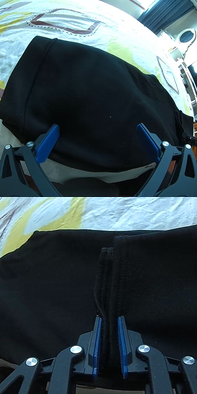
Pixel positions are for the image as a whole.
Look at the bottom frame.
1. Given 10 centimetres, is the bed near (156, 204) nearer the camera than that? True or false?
false
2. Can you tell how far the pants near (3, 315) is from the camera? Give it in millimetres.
roughly 208 millimetres
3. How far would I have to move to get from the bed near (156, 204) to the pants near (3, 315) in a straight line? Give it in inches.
roughly 12.1 inches
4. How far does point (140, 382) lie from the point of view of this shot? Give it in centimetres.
roughly 6.5 centimetres
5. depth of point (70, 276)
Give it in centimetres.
roughly 18.6 centimetres
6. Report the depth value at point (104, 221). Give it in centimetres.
roughly 20.2 centimetres
